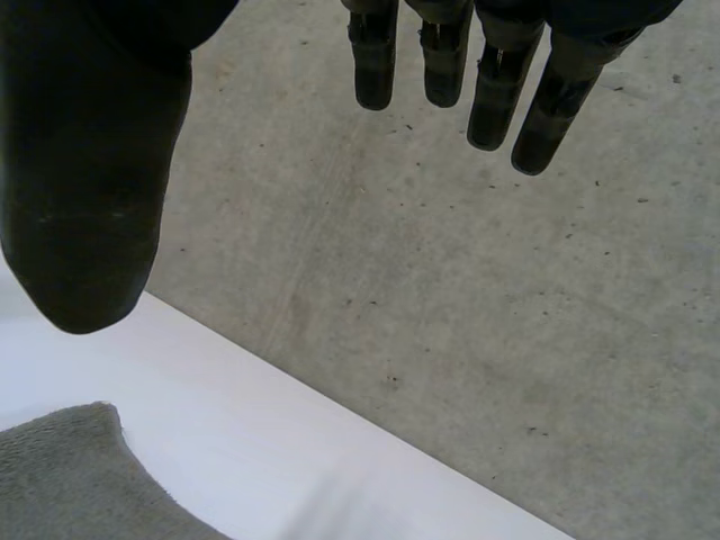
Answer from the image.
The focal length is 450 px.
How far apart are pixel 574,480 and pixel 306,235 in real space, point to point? distance from pixel 574,480 to pixel 306,235 is roughly 516 mm
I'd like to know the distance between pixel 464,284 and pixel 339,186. The vector from pixel 464,284 to pixel 339,186 has a length of 237 mm.
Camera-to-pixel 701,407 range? The distance from the camera to pixel 701,407 is 551 mm.
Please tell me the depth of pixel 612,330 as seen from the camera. The camera sees pixel 612,330 at a depth of 576 mm.
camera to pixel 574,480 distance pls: The distance from the camera to pixel 574,480 comes out to 598 mm.
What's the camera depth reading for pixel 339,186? Pixel 339,186 has a depth from the camera of 678 mm.
